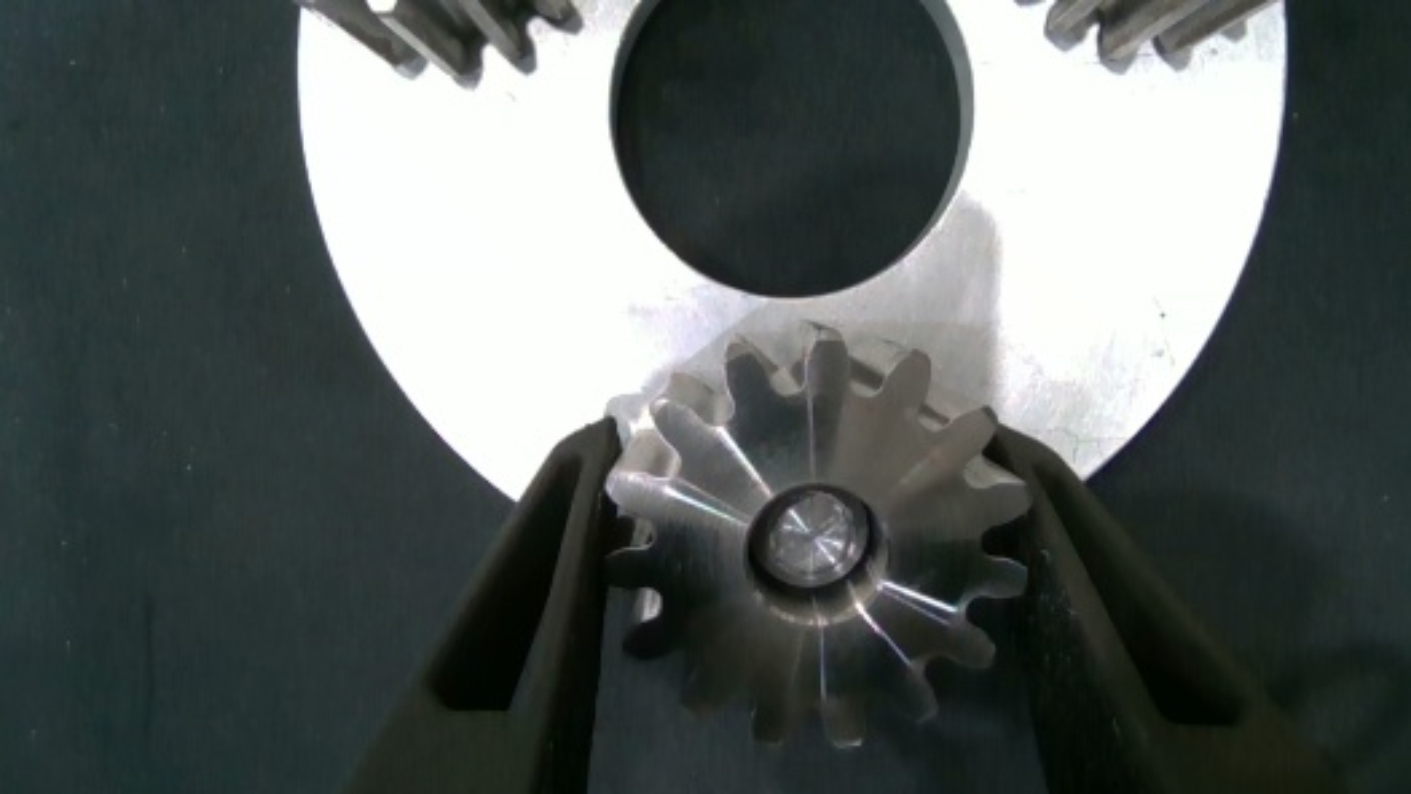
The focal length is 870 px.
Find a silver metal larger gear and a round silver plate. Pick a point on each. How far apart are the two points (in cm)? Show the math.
Silver metal larger gear: pixel (819, 494), depth ≈ 10.1 cm
Round silver plate: pixel (532, 307), depth ≈ 12.6 cm
Difference in the image plane ≈ 4.7 cm
Depth difference = 12.6 - 10.1 = 2.5 cm
Total distance = √(difference in the image plane² + depth difference²) = √(4.7² + 2.5²) = 5.3 cm
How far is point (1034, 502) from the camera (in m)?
0.103
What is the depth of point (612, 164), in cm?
12.2
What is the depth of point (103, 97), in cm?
12.7
